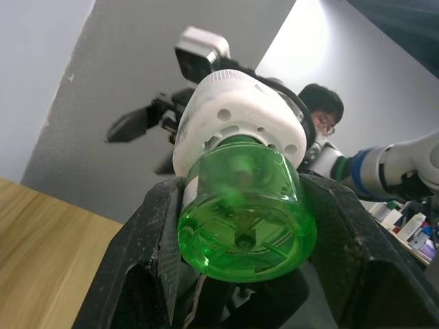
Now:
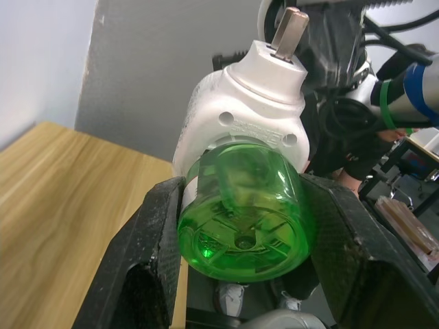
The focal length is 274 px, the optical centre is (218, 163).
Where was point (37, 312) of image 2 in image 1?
out of view
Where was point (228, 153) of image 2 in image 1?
moved
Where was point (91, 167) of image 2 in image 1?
[33, 228]
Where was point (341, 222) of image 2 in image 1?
on the gripper
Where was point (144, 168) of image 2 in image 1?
[93, 231]
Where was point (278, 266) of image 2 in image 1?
on the gripper
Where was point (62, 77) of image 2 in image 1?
[18, 128]
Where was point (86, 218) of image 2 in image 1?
[14, 291]
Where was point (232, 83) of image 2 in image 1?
moved
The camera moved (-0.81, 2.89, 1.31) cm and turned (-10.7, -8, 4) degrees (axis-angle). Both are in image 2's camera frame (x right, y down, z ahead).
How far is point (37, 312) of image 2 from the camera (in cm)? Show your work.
Match in image 1: out of view, so can't triangulate
Depth ≈ 25.4 cm
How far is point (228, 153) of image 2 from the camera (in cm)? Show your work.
Match in image 1: it moved, so can't triangulate
Depth ≈ 8.8 cm
